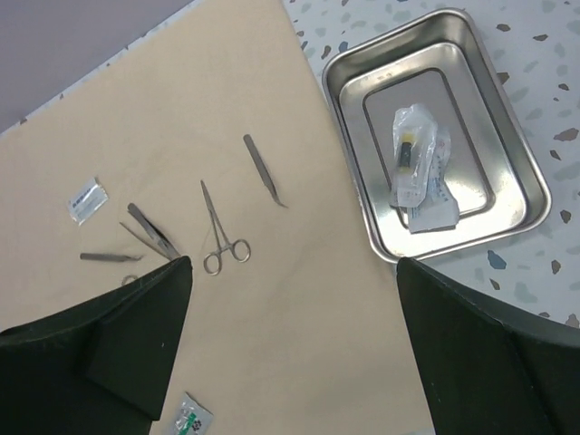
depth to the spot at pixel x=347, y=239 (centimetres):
39
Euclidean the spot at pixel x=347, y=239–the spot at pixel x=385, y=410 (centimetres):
18
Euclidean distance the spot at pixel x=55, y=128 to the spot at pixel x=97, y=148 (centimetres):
11
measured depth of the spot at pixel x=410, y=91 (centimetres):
40
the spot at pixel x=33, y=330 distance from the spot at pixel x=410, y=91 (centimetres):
41
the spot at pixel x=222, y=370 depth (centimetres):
42
